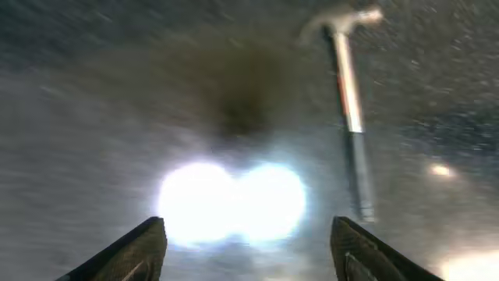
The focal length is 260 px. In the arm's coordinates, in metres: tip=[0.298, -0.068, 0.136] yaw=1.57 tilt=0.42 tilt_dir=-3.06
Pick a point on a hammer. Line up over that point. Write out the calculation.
Hammer: pixel (352, 101)
Where the gripper would land: (255, 166)
Gap right in the image ≈ 0.081 m
Gap up in the image ≈ 0.059 m
Image right, in the arm's axes = (cos(yaw), sin(yaw)) = (cos(1.57), sin(1.57)) = (0.001, 1.000)
Image up, in the arm's axes = (-sin(yaw), cos(yaw)) = (-1.000, 0.001)
Move = gap right * image right + gap up * image up = 0.081 * (0.001, 1.000) + 0.059 * (-1.000, 0.001) = (-0.059, 0.081) m
New position = tip + move = (0.298, -0.068) + (-0.059, 0.081) = (0.239, 0.013) m
Distance to move = sqrt((-0.059)^2 + 0.081^2) = 0.100 m
Lined up before moving (within 0.02 m)? 0.100 >= 0.02, so no
